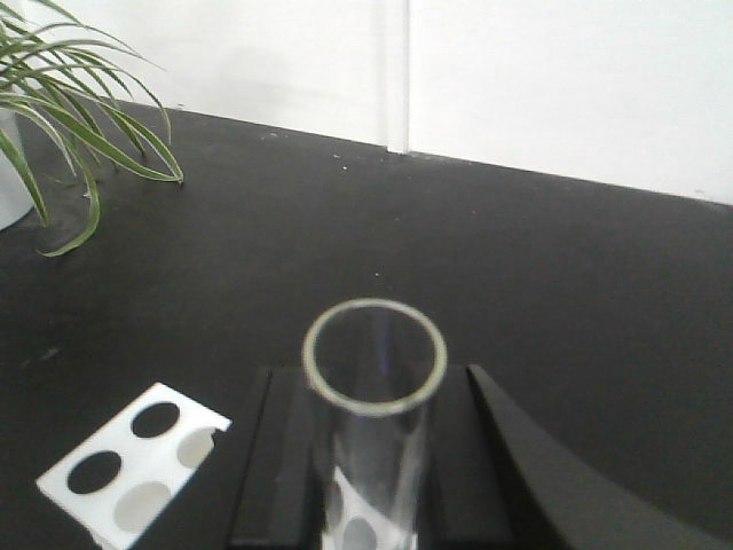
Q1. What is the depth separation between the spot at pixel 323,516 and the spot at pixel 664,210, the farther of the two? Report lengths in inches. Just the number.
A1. 20.4

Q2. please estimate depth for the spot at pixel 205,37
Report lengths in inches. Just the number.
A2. 33.0

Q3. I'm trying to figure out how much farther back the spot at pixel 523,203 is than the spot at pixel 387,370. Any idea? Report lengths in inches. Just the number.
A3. 21.1

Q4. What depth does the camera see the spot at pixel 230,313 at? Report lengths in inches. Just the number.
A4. 19.4

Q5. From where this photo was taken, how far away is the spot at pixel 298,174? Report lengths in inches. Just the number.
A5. 28.3

